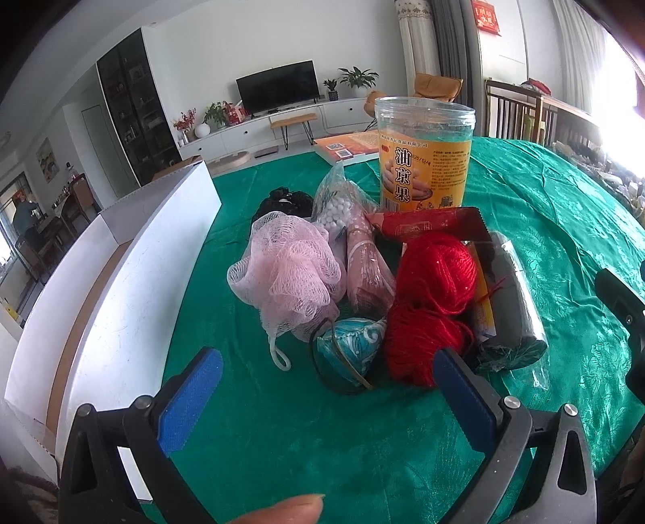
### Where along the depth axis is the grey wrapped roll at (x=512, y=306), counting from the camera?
Approximately 0.140 m.

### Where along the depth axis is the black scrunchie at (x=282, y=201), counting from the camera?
Approximately 0.339 m.

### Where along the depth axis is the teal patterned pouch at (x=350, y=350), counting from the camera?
Approximately 0.162 m.

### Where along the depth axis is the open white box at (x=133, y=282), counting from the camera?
Approximately 0.195 m.

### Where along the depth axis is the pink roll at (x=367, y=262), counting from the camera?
Approximately 0.223 m.

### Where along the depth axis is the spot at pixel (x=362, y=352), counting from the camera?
Approximately 0.163 m.

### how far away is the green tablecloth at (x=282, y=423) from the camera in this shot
Approximately 0.168 m.

